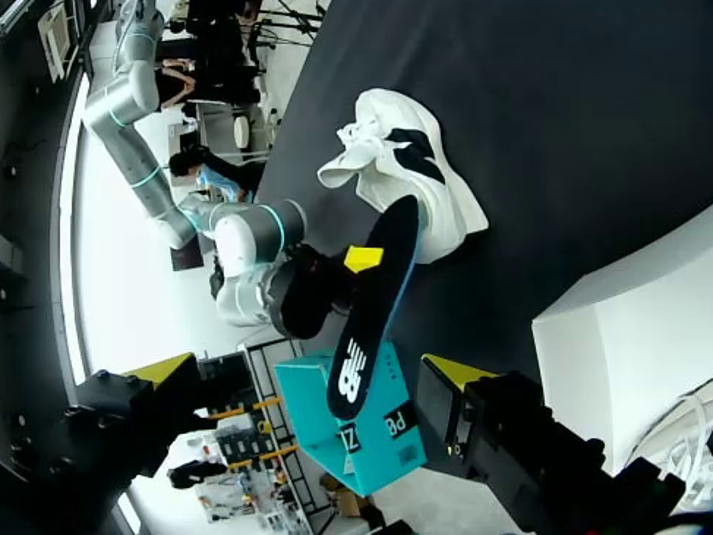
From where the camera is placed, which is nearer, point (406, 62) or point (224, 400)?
point (406, 62)

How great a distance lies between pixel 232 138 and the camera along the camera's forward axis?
3642 mm

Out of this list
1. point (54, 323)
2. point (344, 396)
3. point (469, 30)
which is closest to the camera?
point (344, 396)

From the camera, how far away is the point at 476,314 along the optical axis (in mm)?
409

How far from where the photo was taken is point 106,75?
3026mm

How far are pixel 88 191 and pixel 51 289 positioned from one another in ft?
4.605

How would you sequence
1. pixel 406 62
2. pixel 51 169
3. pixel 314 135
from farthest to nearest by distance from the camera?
pixel 51 169, pixel 314 135, pixel 406 62

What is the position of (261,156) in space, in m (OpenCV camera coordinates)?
(-1.087, -1.296, 3.311)

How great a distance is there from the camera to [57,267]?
200.8cm

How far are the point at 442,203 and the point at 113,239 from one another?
367.9 cm

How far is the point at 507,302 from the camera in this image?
0.362 m

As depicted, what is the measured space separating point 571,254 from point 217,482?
370.3 centimetres

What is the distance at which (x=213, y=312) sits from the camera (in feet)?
10.063

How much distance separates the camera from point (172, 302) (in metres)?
2.880

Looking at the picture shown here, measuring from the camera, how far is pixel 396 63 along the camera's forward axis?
0.415 metres

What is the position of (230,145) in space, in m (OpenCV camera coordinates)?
(-1.623, -1.594, 3.588)

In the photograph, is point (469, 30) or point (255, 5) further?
point (255, 5)

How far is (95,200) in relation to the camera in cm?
265.7

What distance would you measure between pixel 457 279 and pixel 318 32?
2.014ft

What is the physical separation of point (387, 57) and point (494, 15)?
0.217m

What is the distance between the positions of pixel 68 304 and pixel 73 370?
677 millimetres

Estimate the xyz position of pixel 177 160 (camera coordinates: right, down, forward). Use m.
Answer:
(-1.288, -0.775, 1.885)

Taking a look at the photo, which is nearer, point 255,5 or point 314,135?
point 314,135
